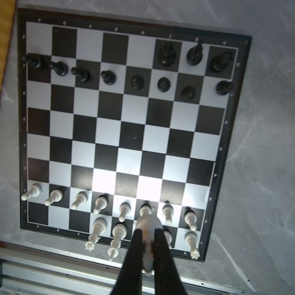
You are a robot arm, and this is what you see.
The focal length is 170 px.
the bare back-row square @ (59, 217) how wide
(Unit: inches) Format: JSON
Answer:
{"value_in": 1.2}
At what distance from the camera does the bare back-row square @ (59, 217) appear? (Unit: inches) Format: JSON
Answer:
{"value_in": 9.6}
